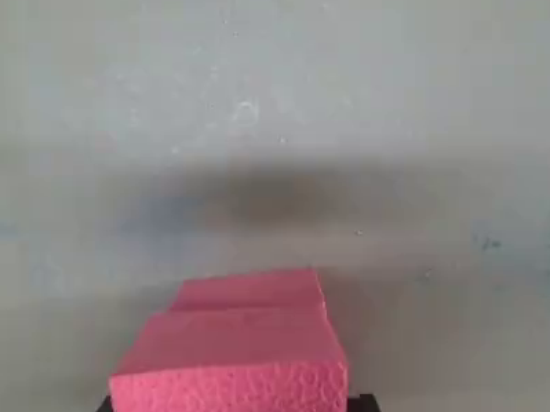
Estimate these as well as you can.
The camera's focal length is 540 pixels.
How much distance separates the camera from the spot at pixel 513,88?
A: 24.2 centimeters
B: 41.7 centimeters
A: 24.2 centimeters
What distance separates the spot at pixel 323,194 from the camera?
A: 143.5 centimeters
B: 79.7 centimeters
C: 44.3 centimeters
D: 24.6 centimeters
D: 24.6 centimeters
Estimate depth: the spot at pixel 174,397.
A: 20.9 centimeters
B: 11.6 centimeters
B: 11.6 centimeters
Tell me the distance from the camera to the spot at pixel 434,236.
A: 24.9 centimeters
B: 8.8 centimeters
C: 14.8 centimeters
A: 24.9 centimeters
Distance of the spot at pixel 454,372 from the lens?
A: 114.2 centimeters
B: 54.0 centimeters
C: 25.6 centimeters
C: 25.6 centimeters
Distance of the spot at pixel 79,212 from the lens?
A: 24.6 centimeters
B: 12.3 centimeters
A: 24.6 centimeters
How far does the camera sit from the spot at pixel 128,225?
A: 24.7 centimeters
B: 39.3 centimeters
A: 24.7 centimeters
